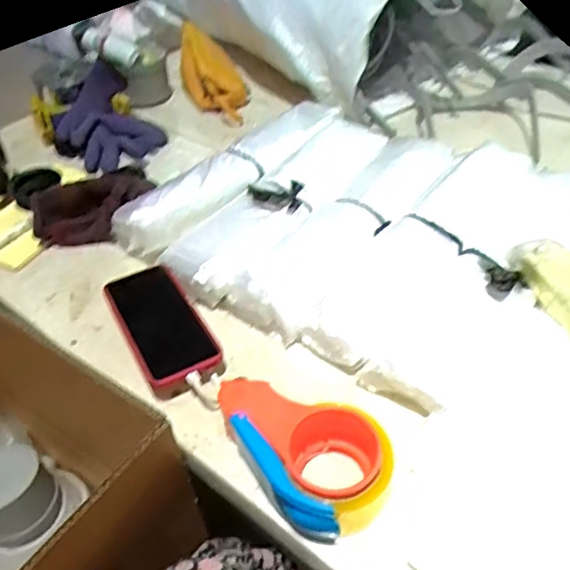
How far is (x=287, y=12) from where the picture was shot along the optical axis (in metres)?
0.903

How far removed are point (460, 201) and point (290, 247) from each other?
0.737 ft

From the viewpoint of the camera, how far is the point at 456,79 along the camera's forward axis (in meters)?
1.007

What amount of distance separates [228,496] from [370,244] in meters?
0.320

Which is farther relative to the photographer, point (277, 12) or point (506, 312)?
point (277, 12)

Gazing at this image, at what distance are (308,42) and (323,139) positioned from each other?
0.173 metres

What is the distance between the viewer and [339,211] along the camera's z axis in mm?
714

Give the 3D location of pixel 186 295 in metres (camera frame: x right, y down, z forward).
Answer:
(-0.112, 0.012, 0.653)

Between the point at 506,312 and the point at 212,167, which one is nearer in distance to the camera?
the point at 506,312

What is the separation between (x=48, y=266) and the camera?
0.729 metres

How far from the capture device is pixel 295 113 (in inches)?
36.02

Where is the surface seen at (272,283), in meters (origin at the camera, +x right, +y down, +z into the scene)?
(-0.014, -0.001, 0.604)

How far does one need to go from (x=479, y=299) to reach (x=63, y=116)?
64.4 centimetres

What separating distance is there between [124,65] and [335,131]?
0.388 m

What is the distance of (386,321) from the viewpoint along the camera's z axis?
1.854ft

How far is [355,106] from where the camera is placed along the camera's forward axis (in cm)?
89.6

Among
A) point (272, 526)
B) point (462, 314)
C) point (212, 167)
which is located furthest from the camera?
point (212, 167)

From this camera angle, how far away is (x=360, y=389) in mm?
573

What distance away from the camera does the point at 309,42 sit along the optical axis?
882 millimetres

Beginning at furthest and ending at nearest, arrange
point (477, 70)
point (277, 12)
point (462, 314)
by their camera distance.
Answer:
point (477, 70), point (277, 12), point (462, 314)

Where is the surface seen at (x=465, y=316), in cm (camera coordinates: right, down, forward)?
(18.3, 3.2, 58.1)

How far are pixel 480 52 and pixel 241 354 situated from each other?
2.596 ft

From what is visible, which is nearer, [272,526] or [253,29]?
[272,526]
